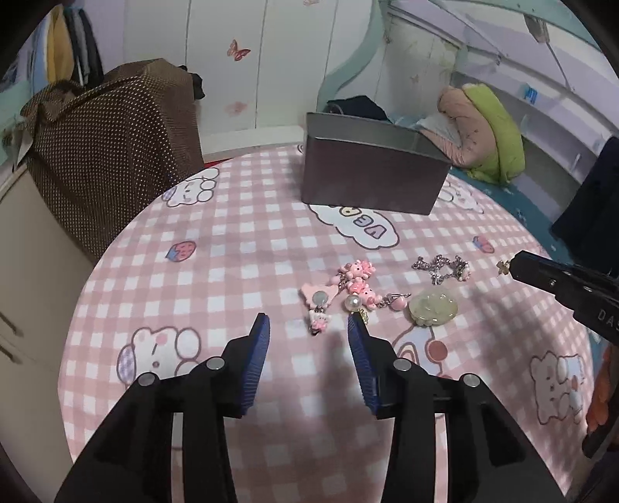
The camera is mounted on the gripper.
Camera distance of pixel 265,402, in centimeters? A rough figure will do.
Around 11 cm.

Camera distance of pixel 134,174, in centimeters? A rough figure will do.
Around 47 cm.

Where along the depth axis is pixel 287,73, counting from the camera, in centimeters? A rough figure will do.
Around 107 cm.

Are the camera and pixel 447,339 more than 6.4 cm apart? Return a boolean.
True

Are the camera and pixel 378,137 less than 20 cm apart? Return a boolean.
False

